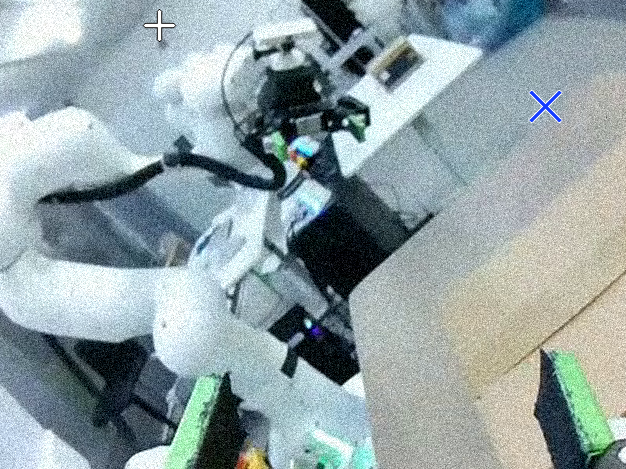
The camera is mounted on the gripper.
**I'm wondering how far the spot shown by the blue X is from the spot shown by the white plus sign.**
3.94 meters or so.

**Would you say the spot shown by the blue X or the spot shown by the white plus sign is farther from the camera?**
Looks like the spot shown by the white plus sign.

